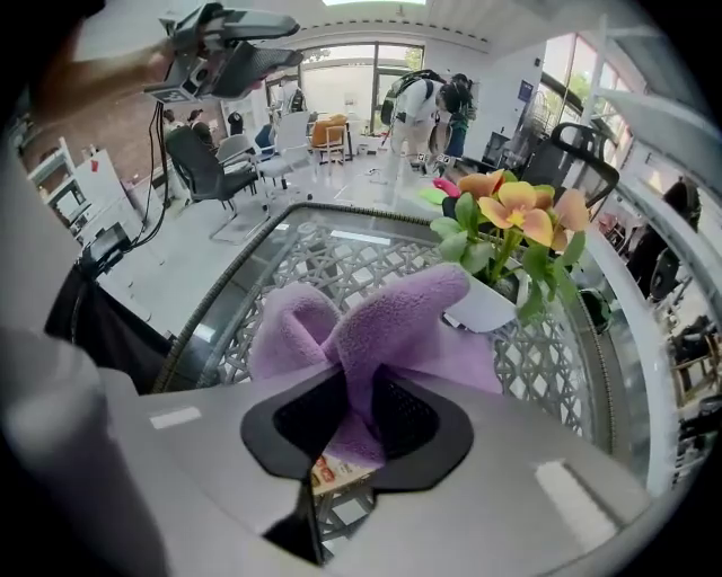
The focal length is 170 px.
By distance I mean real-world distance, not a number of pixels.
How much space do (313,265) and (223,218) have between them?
2.106 metres

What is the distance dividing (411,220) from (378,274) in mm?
142

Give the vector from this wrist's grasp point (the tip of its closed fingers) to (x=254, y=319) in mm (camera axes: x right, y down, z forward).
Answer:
(-117, -11, 67)

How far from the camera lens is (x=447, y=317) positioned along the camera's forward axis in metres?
0.188

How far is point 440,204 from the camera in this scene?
126.5 cm

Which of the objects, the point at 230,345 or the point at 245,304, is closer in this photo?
the point at 230,345

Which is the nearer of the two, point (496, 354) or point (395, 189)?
point (496, 354)

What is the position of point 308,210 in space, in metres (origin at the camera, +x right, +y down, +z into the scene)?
(-0.104, -0.142, 0.308)

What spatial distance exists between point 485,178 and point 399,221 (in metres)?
0.192

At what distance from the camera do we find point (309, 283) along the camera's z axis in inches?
8.31

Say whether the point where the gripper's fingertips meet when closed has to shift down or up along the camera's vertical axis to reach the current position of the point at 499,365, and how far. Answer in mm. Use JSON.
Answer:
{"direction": "down", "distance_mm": 42}

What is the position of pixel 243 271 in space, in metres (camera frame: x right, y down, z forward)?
(-0.167, -0.017, 0.210)

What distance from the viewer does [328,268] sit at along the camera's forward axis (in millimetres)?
227

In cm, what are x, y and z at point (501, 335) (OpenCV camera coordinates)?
(17.7, 6.7, 17.4)

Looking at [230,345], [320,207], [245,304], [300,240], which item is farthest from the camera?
[320,207]

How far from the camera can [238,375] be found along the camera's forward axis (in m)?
0.135

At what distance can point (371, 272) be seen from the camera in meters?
0.227

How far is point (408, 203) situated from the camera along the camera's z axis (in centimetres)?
126.9

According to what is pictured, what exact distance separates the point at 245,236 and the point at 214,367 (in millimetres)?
1576

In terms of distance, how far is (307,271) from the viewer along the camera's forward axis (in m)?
0.222

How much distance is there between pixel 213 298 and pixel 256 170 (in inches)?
58.76

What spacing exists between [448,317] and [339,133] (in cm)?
276.7

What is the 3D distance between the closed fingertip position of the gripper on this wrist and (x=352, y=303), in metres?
0.094

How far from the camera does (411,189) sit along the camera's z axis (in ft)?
4.687

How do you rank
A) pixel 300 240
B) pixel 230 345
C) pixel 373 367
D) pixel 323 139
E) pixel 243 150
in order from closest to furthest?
pixel 373 367
pixel 230 345
pixel 300 240
pixel 243 150
pixel 323 139

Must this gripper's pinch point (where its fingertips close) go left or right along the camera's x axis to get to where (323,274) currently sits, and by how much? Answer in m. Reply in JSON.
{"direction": "left", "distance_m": 0.044}
